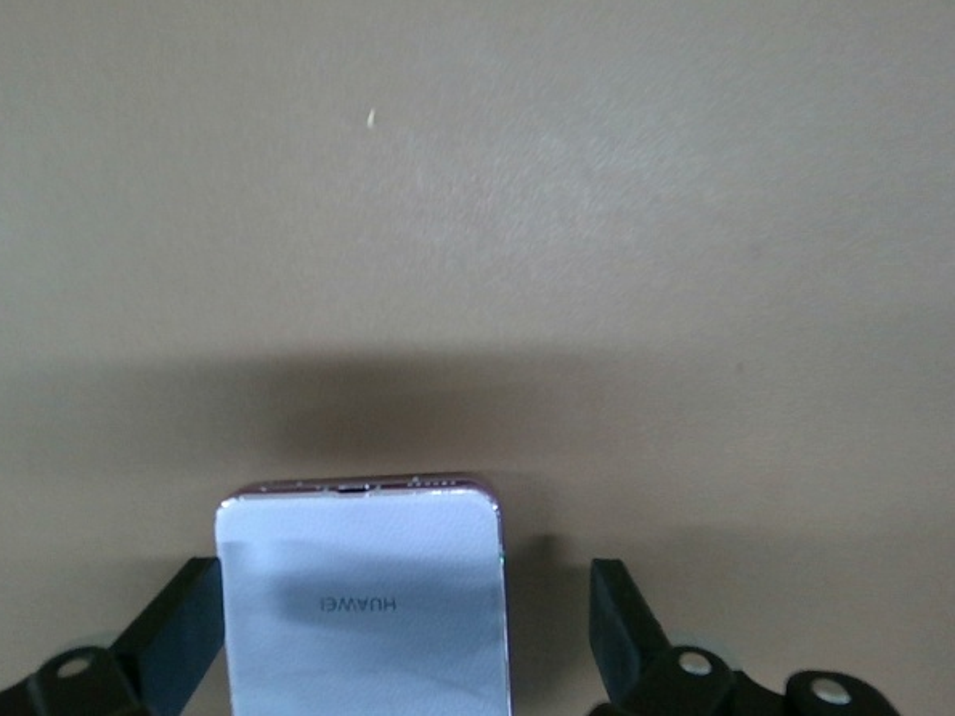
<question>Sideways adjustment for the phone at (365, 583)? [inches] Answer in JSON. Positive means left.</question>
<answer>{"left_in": 0.4}</answer>
